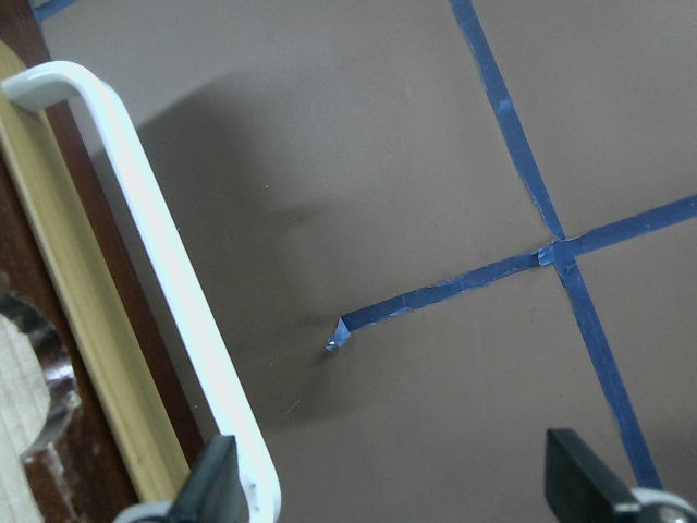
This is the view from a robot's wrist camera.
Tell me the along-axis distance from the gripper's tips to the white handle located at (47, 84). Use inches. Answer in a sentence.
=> Moving straight along its axis, the tool tip reaches the level of the white handle located at (47, 84) after 0.6 in.
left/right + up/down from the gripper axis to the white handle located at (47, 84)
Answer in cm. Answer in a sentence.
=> The alignment correction needed for the white handle located at (47, 84) in the end effector's frame is 11.1 cm left and 11.6 cm up.
